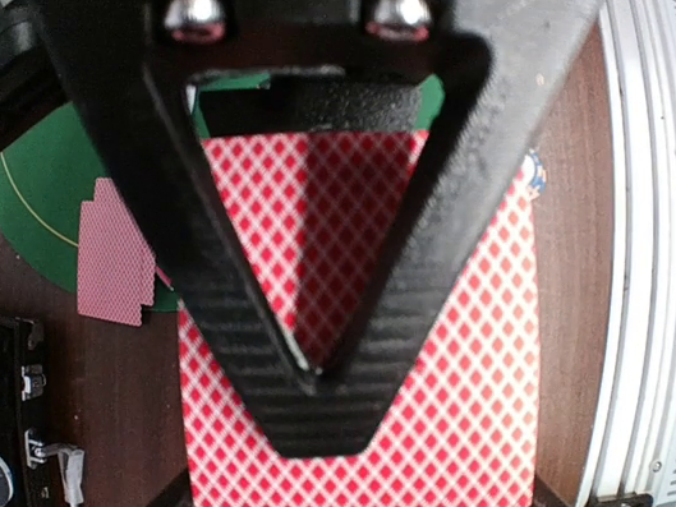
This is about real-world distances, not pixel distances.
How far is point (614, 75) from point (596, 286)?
0.18 m

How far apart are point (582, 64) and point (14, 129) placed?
380 mm

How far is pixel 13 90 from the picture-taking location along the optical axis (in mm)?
76

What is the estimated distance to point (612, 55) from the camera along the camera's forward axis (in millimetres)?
298

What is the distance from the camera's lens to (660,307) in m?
0.28

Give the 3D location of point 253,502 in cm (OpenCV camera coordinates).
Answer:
(-1.5, 4.5, 6.7)

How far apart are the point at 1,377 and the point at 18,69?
304mm

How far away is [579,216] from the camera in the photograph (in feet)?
0.95

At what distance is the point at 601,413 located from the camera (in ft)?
0.91

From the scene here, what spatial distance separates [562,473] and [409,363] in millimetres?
312

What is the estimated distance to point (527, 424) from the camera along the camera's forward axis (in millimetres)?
65

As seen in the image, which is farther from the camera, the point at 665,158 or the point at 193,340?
the point at 665,158

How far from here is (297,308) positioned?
6.8 cm

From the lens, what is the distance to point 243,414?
0.07 meters

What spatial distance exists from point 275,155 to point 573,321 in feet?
0.95

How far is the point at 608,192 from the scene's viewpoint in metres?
0.29

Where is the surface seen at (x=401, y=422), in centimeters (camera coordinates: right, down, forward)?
(1.0, 2.8, 6.6)

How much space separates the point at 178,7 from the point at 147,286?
0.28 meters

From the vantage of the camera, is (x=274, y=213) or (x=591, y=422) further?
(x=591, y=422)

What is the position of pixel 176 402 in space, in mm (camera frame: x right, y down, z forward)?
(-119, 109, 289)

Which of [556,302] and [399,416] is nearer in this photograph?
[399,416]
